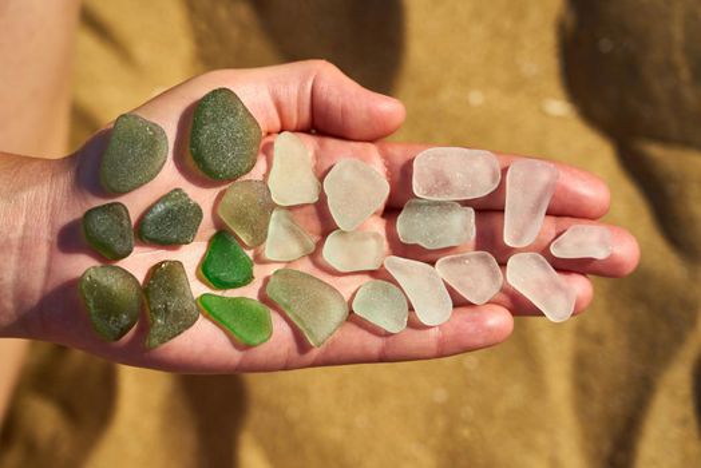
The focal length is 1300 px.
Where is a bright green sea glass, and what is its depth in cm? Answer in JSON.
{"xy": [238, 317], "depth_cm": 39.5}
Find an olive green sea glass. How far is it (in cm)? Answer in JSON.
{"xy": [224, 135], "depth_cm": 40.1}
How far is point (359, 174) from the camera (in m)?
0.416
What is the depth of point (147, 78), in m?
0.515
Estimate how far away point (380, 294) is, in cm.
40.9
